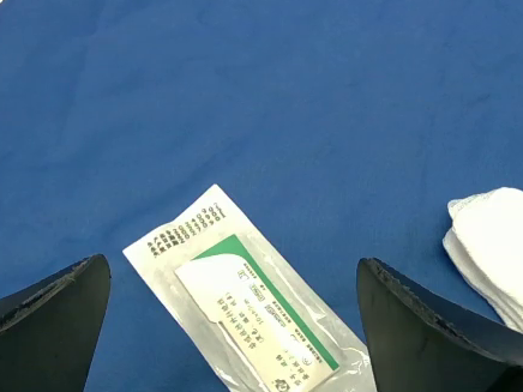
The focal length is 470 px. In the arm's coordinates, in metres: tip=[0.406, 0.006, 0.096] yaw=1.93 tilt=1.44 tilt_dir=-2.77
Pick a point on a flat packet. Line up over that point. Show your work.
Flat packet: pixel (252, 321)
Where the gripper would land: (247, 335)
Offset right in the picture ≈ 0.002 m
Offset up in the picture ≈ 0.007 m
Picture right, in the arm's axes = (cos(yaw), sin(yaw)) = (cos(1.93), sin(1.93)) = (-0.352, 0.936)
Picture up, in the arm's axes = (-sin(yaw), cos(yaw)) = (-0.936, -0.352)
Move = offset right × picture right + offset up × picture up = 0.002 × (-0.352, 0.936) + 0.007 × (-0.936, -0.352) = (-0.007, -0.001) m
New position = tip + move = (0.406, 0.006) + (-0.007, -0.001) = (0.399, 0.005) m
Length of the move = √((-0.007)² + (-0.001)²) = 0.007 m
Lined up to begin with (within 0.02 m)? 0.007 < 0.02, so yes
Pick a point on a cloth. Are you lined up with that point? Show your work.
Cloth: pixel (288, 64)
Where the gripper would land: (247, 335)
Offset right in the picture ≈ 0.023 m
Offset up in the picture ≈ 0.174 m
Picture right, in the arm's axes = (cos(yaw), sin(yaw)) = (cos(1.93), sin(1.93)) = (-0.352, 0.936)
Picture up, in the arm's axes = (-sin(yaw), cos(yaw)) = (-0.936, -0.352)
Move = offset right × picture right + offset up × picture up = 0.023 × (-0.352, 0.936) + 0.174 × (-0.936, -0.352) = (-0.171, -0.040) m
New position = tip + move = (0.406, 0.006) + (-0.171, -0.040) = (0.235, -0.034) m
Length of the move = √((-0.171)² + (-0.040)²) = 0.176 m
Lined up (within 0.02 m)? 0.176 ≥ 0.02, so no
